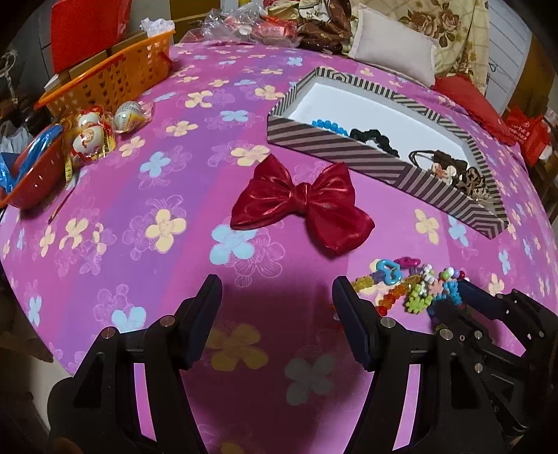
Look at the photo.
In this image, the depth of pixel 148,320 is roughly 13 centimetres.
From pixel 422,77 to pixel 122,94 it is 102 centimetres.
Given pixel 422,77 and pixel 282,240, the farther one from the lens is pixel 422,77.
As for pixel 156,128 and pixel 285,295, the farther away is pixel 156,128.
From the viewpoint of this photo, pixel 122,94 is 26 centimetres away.
The estimated depth of pixel 413,275 from the camera is 15 centimetres.
